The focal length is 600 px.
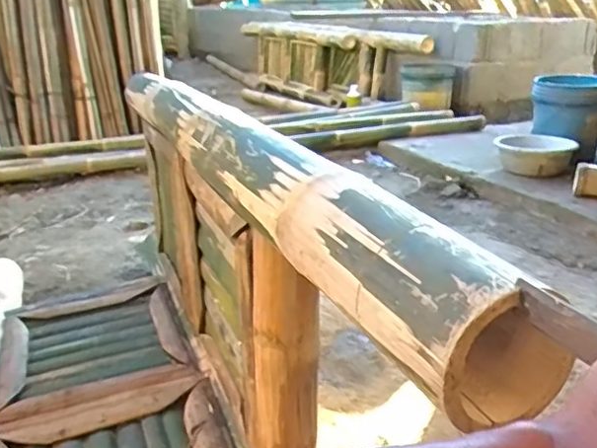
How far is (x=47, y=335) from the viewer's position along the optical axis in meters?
1.221

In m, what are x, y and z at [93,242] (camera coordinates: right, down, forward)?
(-0.646, 0.057, 1.920)

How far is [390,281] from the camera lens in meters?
0.391

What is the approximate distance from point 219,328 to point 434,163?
1854 mm

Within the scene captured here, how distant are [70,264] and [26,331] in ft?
1.951

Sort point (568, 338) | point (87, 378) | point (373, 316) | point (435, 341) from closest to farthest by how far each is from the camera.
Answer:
point (568, 338), point (435, 341), point (373, 316), point (87, 378)

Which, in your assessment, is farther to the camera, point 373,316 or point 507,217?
point 507,217

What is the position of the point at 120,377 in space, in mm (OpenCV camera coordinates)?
(-299, 258, 1025)

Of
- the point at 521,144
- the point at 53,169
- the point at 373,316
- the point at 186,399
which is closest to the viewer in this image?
the point at 373,316

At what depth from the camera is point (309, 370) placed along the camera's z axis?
2.298ft

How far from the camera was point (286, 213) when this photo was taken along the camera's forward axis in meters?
0.543

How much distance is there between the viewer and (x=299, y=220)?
1.705ft

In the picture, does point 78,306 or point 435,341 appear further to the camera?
point 78,306

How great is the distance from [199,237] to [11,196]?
184.0 centimetres

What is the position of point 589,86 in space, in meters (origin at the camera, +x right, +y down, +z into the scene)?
(1.199, -0.567, 2.442)

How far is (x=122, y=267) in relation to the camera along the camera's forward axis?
1.742 m

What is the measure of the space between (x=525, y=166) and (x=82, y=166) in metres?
1.934

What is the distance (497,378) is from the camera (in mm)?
393

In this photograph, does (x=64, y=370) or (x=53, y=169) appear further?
(x=53, y=169)

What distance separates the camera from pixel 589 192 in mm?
2079

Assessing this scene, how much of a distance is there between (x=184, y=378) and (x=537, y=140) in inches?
71.01

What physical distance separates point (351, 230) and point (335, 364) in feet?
2.804

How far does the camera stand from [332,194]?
496 mm
